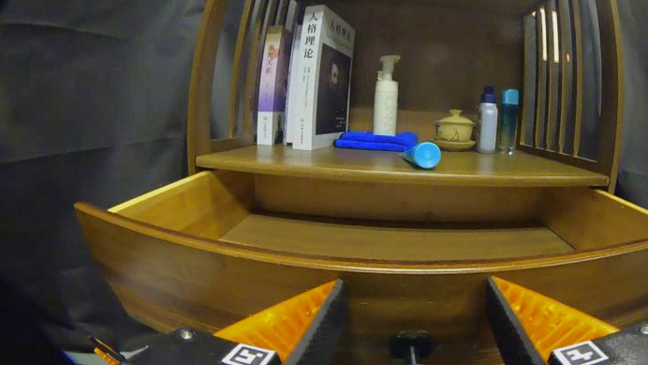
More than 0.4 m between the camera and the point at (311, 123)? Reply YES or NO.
YES
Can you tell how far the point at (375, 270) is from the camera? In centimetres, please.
14.6 cm
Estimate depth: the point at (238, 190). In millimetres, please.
469 mm
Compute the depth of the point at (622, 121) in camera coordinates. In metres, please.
0.234 m
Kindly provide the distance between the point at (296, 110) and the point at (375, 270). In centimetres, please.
38.7 cm
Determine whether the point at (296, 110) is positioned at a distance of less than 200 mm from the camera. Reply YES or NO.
NO
